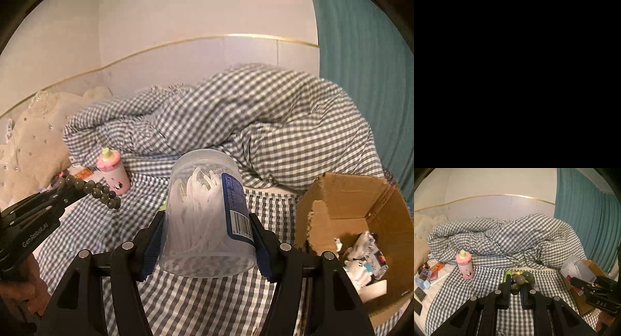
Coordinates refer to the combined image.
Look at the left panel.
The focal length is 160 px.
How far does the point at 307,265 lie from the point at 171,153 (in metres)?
0.467

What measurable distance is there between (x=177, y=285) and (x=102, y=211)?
1.097 ft

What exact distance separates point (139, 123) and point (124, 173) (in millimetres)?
176

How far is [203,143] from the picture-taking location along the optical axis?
1.449 ft

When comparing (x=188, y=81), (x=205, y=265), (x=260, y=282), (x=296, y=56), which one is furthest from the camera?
(x=188, y=81)

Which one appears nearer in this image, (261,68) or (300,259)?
(300,259)

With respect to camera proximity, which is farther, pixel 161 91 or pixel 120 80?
pixel 120 80

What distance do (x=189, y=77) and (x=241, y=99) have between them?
1015 mm

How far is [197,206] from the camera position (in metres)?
0.097

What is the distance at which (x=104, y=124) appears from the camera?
1.773 ft

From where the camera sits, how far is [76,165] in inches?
26.39

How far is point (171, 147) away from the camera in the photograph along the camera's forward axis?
1.528 feet

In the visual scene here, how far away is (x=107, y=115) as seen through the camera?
1.651 feet

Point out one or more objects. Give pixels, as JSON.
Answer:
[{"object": "cardboard box", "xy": [362, 206]}]

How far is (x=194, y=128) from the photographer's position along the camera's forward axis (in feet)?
1.322

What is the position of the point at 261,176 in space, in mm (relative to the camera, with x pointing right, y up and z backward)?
(152, -10, -426)

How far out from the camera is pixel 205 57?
99.5 cm

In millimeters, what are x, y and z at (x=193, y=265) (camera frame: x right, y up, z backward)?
(-8, -58, -88)
